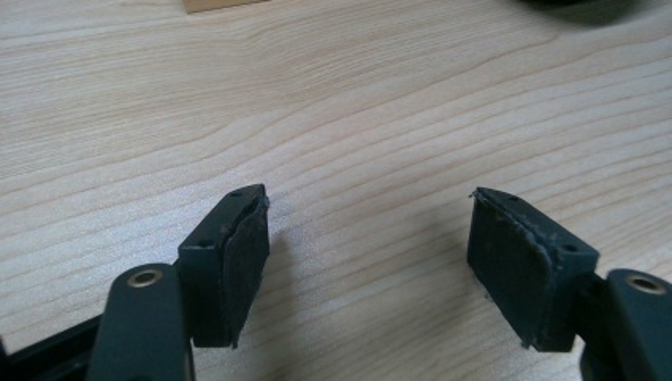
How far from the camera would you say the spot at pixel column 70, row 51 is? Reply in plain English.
It's about 15.2 cm away.
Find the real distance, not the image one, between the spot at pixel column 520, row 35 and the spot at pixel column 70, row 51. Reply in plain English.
Best guess: 20.9 cm.
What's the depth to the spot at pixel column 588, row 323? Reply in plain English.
6.5 cm, roughly.
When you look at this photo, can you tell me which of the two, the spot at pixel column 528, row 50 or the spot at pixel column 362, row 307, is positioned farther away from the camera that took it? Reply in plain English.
the spot at pixel column 528, row 50
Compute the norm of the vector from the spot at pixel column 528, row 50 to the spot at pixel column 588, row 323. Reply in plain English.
Roughly 14.0 cm.
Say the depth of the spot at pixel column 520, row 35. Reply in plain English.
Depth: 16.6 cm.
